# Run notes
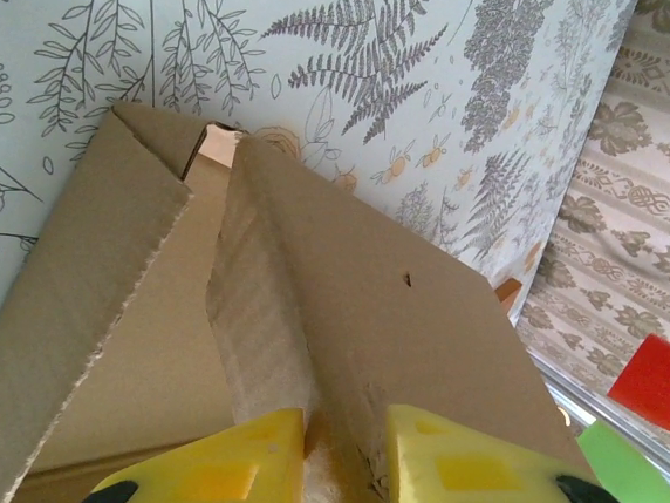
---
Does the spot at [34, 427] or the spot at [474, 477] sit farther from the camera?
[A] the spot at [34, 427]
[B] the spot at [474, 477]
A
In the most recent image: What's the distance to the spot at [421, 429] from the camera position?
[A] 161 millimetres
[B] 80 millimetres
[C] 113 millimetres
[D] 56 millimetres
B
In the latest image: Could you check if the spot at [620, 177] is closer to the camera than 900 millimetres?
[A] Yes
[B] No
A
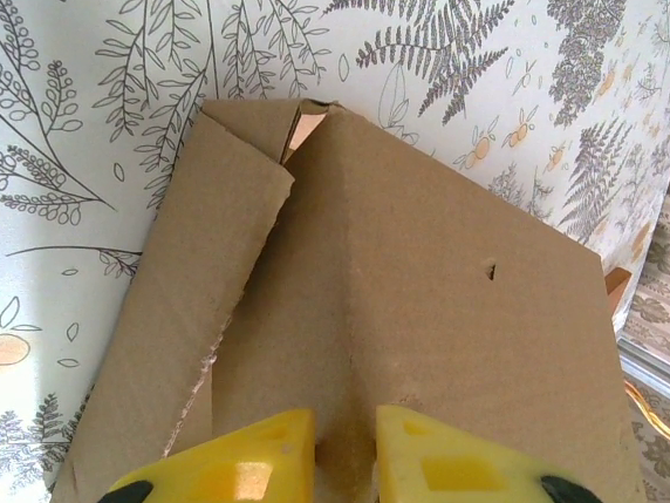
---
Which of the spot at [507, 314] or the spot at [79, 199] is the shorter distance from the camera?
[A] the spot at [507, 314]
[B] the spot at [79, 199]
B
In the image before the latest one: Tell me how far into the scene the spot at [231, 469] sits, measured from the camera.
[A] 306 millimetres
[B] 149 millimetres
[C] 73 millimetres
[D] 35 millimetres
C
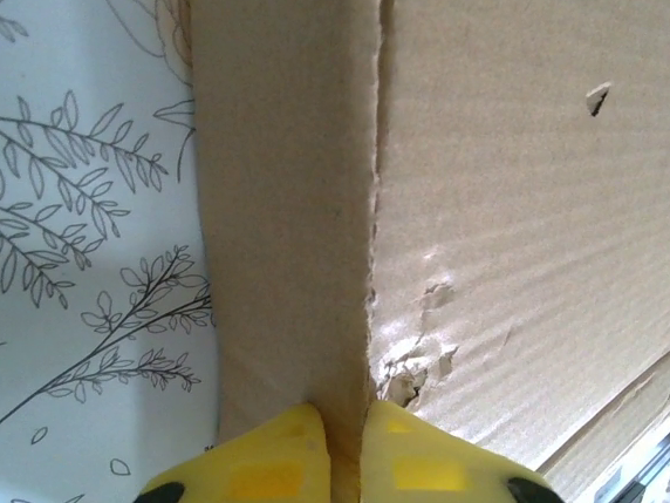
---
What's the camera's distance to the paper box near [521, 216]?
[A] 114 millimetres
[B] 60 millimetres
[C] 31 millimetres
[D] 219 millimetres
A
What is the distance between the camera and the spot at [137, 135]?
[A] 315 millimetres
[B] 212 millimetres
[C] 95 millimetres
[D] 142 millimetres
C
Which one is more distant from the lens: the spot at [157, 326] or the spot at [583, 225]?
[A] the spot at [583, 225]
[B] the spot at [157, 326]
A
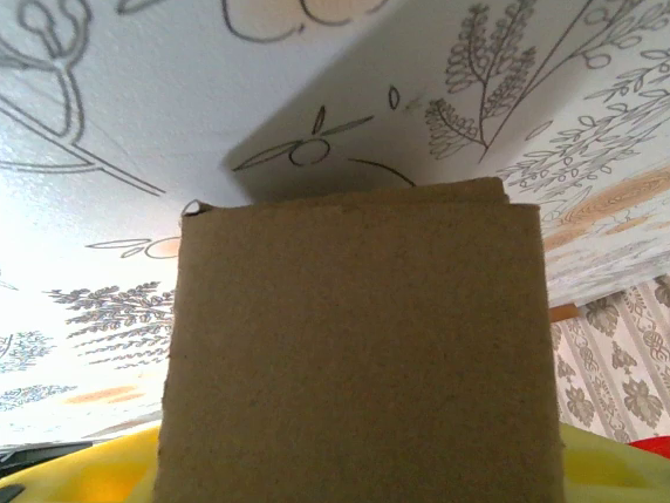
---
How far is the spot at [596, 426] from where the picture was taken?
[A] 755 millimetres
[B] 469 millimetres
A
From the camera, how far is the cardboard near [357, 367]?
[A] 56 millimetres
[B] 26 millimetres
A
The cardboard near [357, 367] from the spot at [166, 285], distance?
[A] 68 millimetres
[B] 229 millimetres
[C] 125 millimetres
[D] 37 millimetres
A
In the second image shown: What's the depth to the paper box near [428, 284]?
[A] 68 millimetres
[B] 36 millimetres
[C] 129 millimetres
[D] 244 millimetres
C
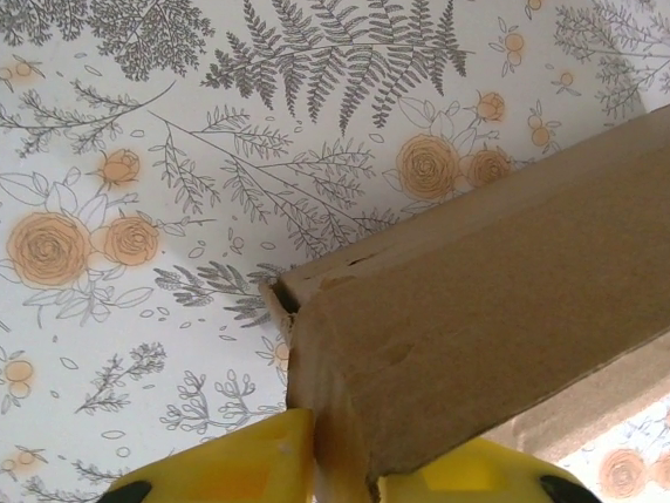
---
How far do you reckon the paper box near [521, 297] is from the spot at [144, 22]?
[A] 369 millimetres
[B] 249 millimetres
B
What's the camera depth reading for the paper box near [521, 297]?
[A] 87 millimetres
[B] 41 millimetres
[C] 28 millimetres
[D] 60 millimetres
A
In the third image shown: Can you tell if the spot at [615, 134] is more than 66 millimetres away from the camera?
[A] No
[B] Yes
B
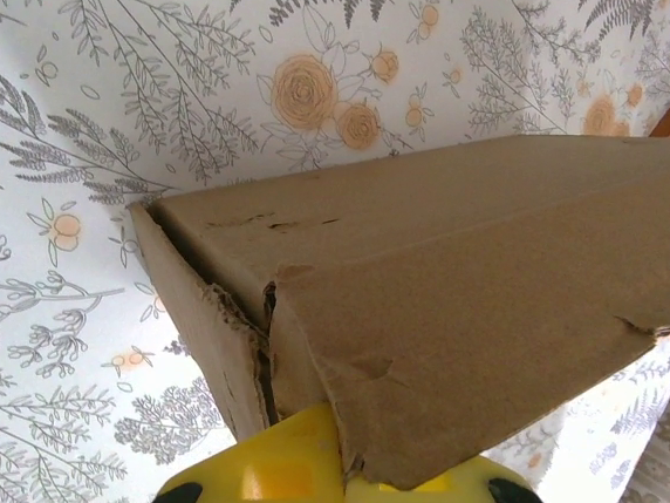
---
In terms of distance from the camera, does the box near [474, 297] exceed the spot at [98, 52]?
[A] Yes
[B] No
B
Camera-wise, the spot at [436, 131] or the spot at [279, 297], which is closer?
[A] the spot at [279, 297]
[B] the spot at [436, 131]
A
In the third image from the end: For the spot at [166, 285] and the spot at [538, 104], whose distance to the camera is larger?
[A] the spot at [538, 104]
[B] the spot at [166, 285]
B
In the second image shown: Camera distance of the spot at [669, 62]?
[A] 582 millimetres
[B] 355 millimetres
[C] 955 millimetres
B
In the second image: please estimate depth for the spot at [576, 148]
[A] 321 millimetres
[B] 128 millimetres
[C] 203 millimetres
A
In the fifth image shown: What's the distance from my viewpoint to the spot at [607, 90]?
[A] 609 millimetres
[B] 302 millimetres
B
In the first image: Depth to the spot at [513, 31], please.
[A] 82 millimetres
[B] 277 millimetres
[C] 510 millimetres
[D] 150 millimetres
B
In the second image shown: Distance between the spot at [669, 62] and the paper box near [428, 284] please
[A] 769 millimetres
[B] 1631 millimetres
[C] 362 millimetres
C
